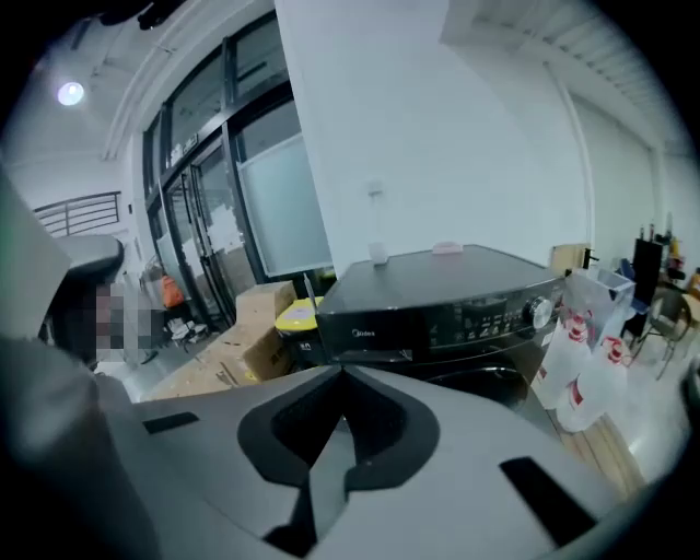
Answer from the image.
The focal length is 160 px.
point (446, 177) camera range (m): 0.77
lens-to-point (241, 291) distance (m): 1.78
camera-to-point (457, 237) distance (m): 0.88
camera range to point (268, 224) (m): 1.44
